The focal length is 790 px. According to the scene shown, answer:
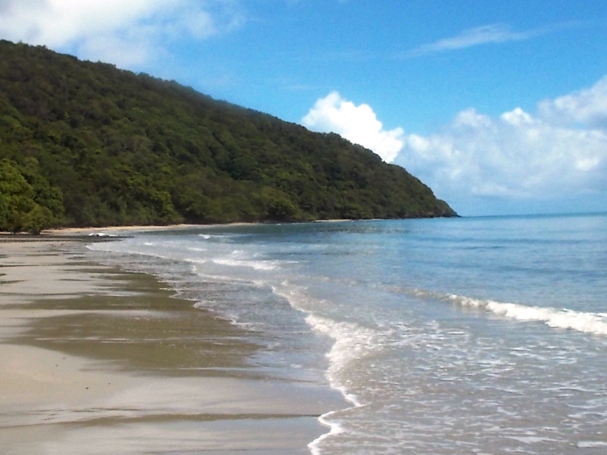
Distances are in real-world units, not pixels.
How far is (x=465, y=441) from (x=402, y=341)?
17.9 feet

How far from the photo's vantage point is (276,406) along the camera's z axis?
23.8 feet

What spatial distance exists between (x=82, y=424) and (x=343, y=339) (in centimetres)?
598

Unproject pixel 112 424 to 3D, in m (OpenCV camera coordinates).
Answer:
(-1.56, 1.61, 6.31)

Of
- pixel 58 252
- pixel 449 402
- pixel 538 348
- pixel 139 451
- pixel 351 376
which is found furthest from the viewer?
pixel 58 252

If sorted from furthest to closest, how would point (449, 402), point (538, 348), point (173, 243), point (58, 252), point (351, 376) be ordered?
point (173, 243)
point (58, 252)
point (538, 348)
point (351, 376)
point (449, 402)

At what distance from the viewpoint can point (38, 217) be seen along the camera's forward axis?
69.2 metres

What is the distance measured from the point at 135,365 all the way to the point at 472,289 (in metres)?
13.3

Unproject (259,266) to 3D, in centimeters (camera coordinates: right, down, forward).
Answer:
(-166, 148, 2943)

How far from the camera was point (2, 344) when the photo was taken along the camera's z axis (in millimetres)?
10000

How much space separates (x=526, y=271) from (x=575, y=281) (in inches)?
175

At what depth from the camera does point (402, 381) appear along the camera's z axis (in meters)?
8.54

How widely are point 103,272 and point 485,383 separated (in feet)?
56.5

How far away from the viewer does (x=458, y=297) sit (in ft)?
57.9

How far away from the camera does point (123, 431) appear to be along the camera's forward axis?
20.0 ft

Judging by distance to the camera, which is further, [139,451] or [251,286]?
[251,286]

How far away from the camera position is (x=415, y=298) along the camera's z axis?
18155mm

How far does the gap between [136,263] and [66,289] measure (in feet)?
36.3

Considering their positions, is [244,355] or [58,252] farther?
[58,252]

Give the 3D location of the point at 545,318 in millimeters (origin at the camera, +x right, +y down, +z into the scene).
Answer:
(4312, 1638, 14090)

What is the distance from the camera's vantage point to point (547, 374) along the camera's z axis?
896 centimetres

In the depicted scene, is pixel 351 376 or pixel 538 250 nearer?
pixel 351 376

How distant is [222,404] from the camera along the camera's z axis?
717cm
